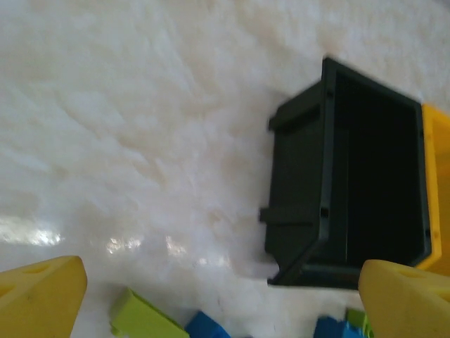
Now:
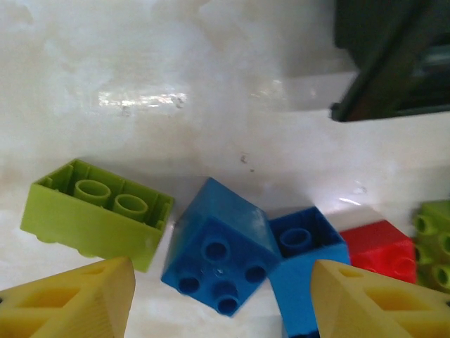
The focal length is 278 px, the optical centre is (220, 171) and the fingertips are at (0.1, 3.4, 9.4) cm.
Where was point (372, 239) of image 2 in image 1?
out of view
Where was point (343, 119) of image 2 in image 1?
[274, 283]
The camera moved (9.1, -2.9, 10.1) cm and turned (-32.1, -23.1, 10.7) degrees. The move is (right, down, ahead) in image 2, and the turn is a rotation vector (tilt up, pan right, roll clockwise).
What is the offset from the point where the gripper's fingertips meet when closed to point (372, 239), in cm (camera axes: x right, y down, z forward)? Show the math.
In image 1: out of view, so can't triangulate
Estimated depth ≈ 12.5 cm
Right of the camera = (x - centre x) × depth / focal length = (372 - 220) × 12.5 / 278 = 6.8 cm
Down from the camera = (y - centre y) × depth / focal length = (239 - 171) × 12.5 / 278 = 3.1 cm
Offset = (right, down, depth) - fingertips = (6.8, 3.1, 12.5) - (0.1, 3.4, 9.4) = (6.7, -0.3, 3.1) cm
Between the fingers? no
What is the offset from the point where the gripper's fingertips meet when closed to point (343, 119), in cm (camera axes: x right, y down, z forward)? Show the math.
In image 1: (274, 283)
Lens distortion: small
Without the rotation = (274, 283) rotated by (32.1, 23.1, -10.7) degrees = (412, 100)
Parallax in x = 412 - 343 = 69 px
Pixels from centre = 412 - 220 = 192 px
Depth = (focal length × move right - pixels from centre × move ahead) / parallax = (278 × 9.1 - 192 × 10.1) / 69 = (2529.8 - 1939.2) / 69 = 590.6 / 69 = 8.6 cm
Right of the camera = (x - centre x) × depth / focal length = (343 - 220) × 8.6 / 278 = 3.8 cm
Down from the camera = (y - centre y) × depth / focal length = (119 - 171) × 8.6 / 278 = -1.6 cm
Offset = (right, down, depth) - fingertips = (3.8, -1.6, 8.6) - (0.1, 3.4, 9.4) = (3.7, -5.0, -0.8) cm
Between the fingers? no
